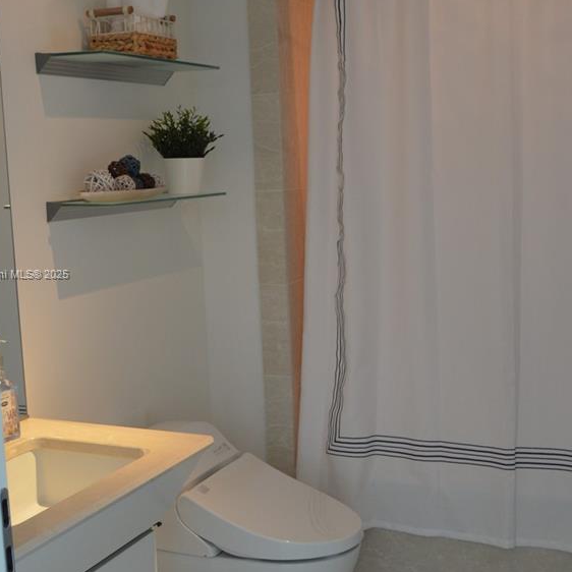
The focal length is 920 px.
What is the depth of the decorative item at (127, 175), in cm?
256.1
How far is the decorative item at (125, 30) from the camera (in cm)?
255.0
